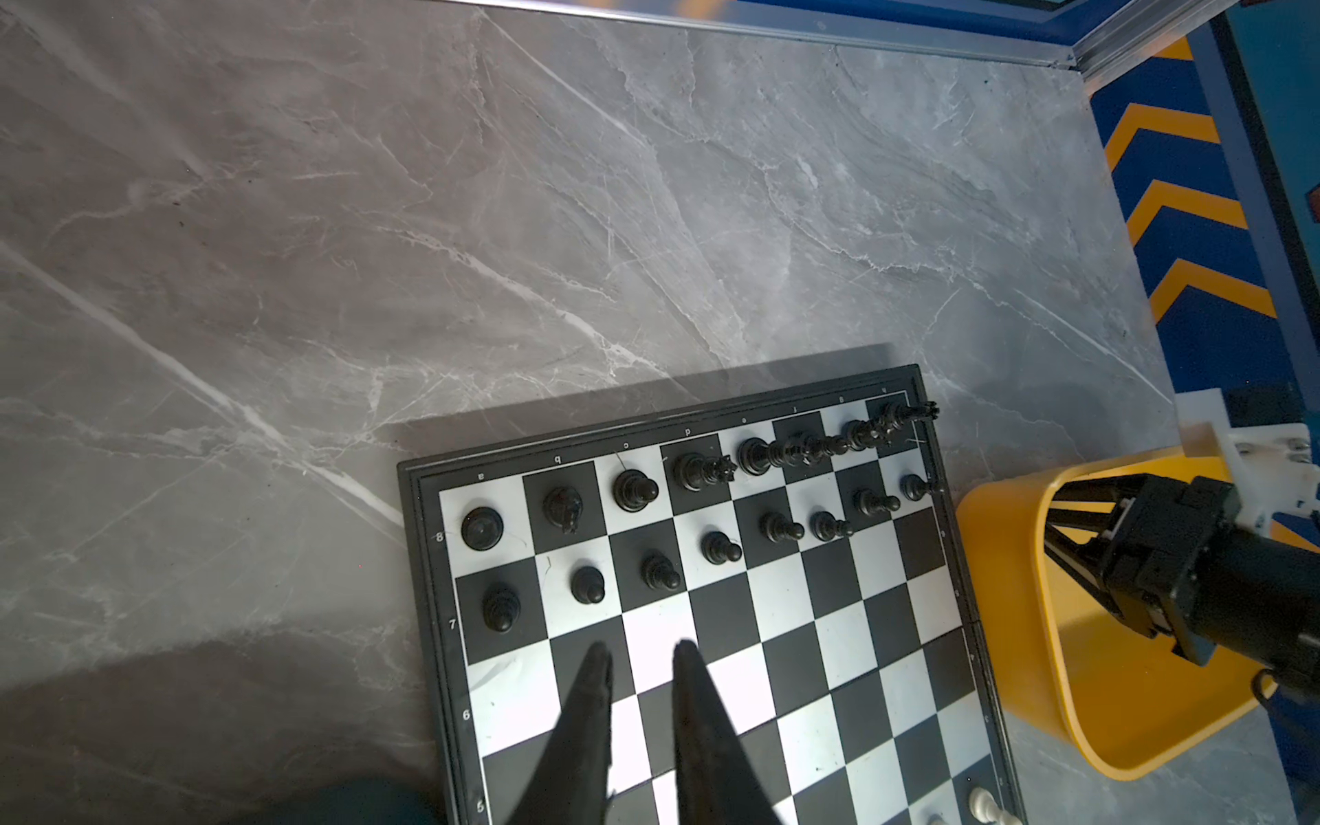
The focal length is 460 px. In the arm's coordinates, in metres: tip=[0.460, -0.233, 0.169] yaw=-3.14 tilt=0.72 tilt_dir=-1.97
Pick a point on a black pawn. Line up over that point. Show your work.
Black pawn: pixel (588, 582)
Going straight down, the gripper lands at: (547, 576)
Offset right in the image ≈ 0.018 m
Offset up in the image ≈ -0.002 m
Image right, in the arm's axes = (cos(yaw), sin(yaw)) = (cos(-3.14), sin(-3.14)) = (-1.000, -0.002)
Image up, in the arm's axes = (-sin(yaw), cos(yaw)) = (0.002, -1.000)
Move = offset right * image right + offset up * image up = 0.018 * (-1.000, -0.002) + (-0.002) * (0.002, -1.000) = (-0.018, 0.002) m
Target = tip + move = (0.460, -0.233) + (-0.018, 0.002) = (0.442, -0.231) m
Length of the move = sqrt((-0.018)^2 + 0.002^2) = 0.018 m
Lined up before moving (within 0.02 m)? 0.018 < 0.02, so yes
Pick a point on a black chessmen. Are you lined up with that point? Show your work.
Black chessmen: pixel (483, 525)
Going straight down, the gripper lands at: (547, 576)
Offset right in the image ≈ -0.029 m
Offset up in the image ≈ 0.023 m
Image right, in the arm's axes = (cos(yaw), sin(yaw)) = (cos(-3.14), sin(-3.14)) = (-1.000, -0.002)
Image up, in the arm's axes = (-sin(yaw), cos(yaw)) = (0.002, -1.000)
Move = offset right * image right + offset up * image up = -0.029 * (-1.000, -0.002) + 0.023 * (0.002, -1.000) = (0.029, -0.023) m
Target = tip + move = (0.460, -0.233) + (0.029, -0.023) = (0.489, -0.256) m
Length of the move = sqrt(0.029^2 + (-0.023)^2) = 0.037 m
Lined up (within 0.02 m)? 0.037 >= 0.02, so no
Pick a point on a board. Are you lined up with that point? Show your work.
Board: pixel (836, 631)
Going straight down, the gripper lands at: (547, 576)
Offset right in the image ≈ 0.164 m
Offset up in the image ≈ -0.036 m
Image right, in the arm's axes = (cos(yaw), sin(yaw)) = (cos(-3.14), sin(-3.14)) = (-1.000, -0.002)
Image up, in the arm's axes = (-sin(yaw), cos(yaw)) = (0.002, -1.000)
Move = offset right * image right + offset up * image up = 0.164 * (-1.000, -0.002) + (-0.036) * (0.002, -1.000) = (-0.164, 0.036) m
Target = tip + move = (0.460, -0.233) + (-0.164, 0.036) = (0.296, -0.197) m
Length of the move = sqrt((-0.164)^2 + 0.036^2) = 0.168 m
Lined up (within 0.02 m)? 0.168 >= 0.02, so no
